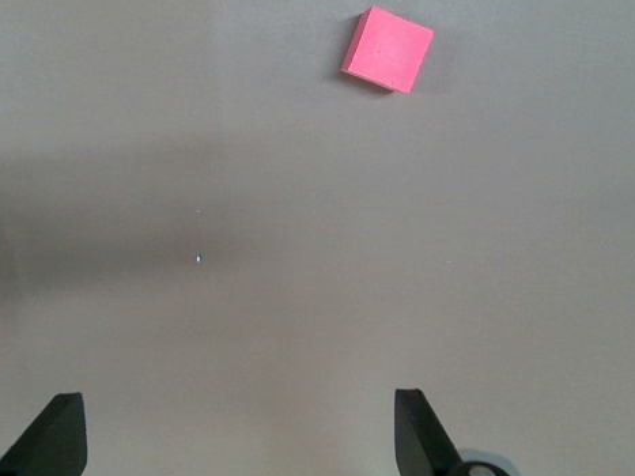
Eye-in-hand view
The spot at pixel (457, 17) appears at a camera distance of 0.519 metres.
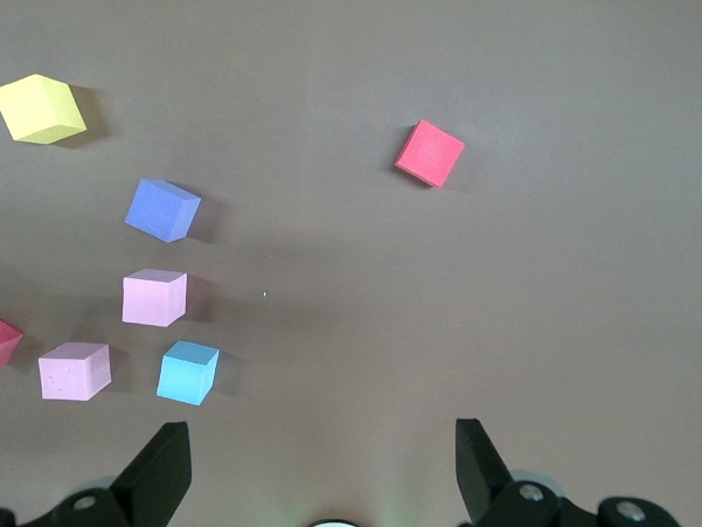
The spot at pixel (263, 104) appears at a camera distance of 0.591 metres.
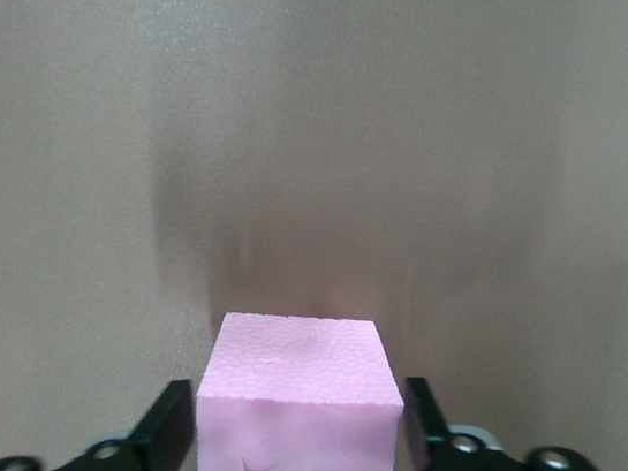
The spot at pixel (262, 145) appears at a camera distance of 0.166 metres.
